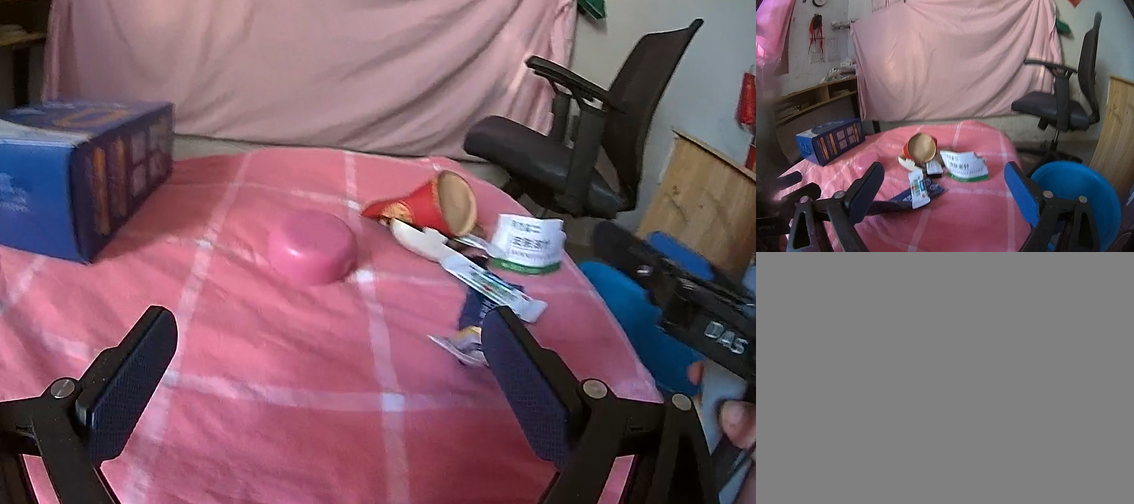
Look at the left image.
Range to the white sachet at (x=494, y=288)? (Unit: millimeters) It's roughly 218 mm from the lens.
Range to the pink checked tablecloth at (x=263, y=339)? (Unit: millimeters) It's roughly 176 mm from the lens.
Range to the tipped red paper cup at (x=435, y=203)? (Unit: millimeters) It's roughly 260 mm from the lens.
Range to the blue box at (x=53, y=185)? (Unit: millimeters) It's roughly 160 mm from the lens.
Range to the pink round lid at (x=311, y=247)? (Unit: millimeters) It's roughly 225 mm from the lens.
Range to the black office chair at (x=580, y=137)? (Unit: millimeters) It's roughly 578 mm from the lens.
